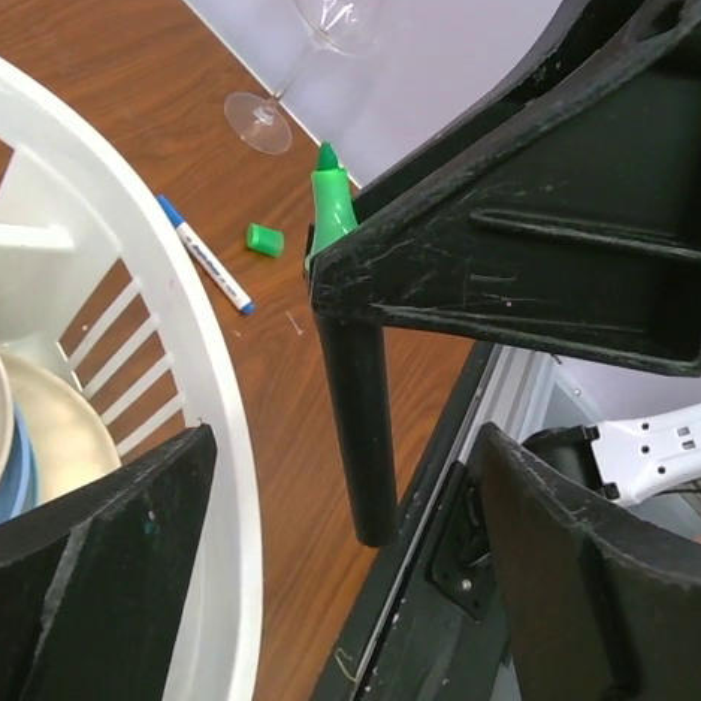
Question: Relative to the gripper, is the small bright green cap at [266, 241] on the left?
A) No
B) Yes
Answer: B)

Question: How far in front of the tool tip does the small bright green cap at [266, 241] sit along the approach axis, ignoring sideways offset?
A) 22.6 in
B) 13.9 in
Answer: B)

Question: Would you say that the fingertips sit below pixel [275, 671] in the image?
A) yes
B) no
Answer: B)

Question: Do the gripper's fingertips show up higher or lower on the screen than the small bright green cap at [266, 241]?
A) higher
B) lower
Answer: B)

